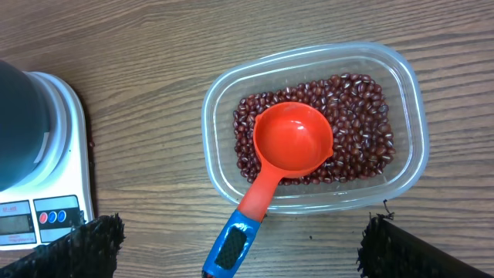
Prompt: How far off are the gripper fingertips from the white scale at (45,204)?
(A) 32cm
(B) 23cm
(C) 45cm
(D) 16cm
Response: A

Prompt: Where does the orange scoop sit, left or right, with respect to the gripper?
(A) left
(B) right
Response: B

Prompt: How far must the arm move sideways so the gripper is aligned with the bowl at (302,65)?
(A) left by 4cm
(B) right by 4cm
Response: B

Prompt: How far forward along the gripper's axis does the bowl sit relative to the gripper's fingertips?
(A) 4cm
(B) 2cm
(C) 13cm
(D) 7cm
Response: C

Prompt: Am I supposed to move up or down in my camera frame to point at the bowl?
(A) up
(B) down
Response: A

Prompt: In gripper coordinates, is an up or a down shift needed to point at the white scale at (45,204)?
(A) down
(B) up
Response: A

